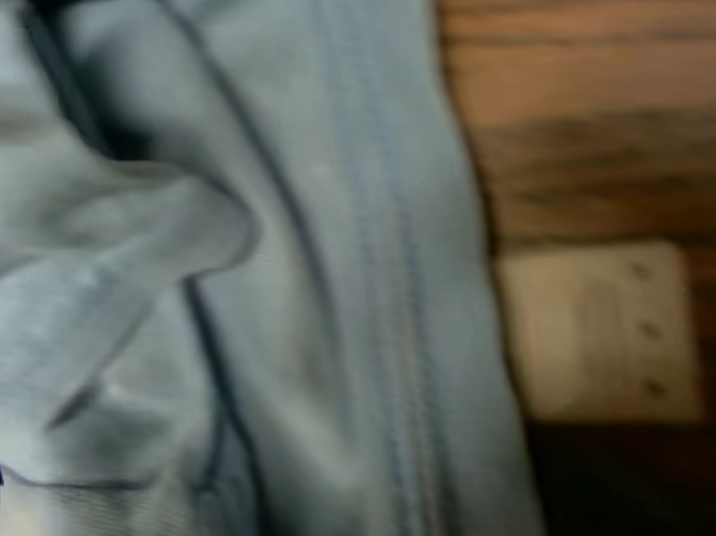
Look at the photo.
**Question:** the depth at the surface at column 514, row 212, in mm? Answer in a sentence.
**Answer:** The surface at column 514, row 212 is at a depth of 101 mm.

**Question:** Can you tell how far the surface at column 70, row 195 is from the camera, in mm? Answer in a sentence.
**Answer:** From the lens, the surface at column 70, row 195 is about 102 mm away.

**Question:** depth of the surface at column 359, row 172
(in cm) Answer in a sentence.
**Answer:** Looking through the camera, the surface at column 359, row 172 is about 10.3 cm away.

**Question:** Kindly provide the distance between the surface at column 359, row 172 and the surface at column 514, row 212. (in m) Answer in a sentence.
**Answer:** The surface at column 359, row 172 and the surface at column 514, row 212 sit about 0.025 m from each other.

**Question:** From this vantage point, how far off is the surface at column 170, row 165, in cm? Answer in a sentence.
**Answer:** The surface at column 170, row 165 lies at roughly 10.9 cm from the camera.

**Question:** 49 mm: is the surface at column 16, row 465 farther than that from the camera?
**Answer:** yes

